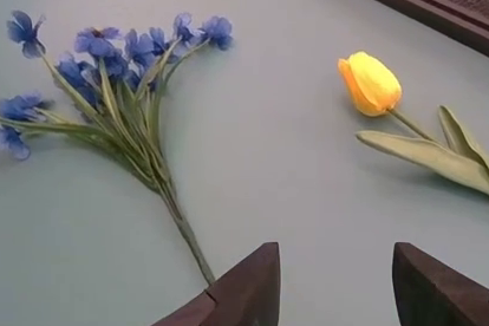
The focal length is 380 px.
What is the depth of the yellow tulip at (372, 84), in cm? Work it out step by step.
Actual span ≈ 4.7 cm
Edges: (358, 52), (384, 112)
Span in the image = sqrt((384 - 358)^2 + (112 - 52)^2) = 65 px
Depth = focal length * actual span / span in the image = 380 * 4.7 / 65 = 27.5 cm
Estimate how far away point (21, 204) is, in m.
0.278
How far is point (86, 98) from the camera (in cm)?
30.9
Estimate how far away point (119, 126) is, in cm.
28.3
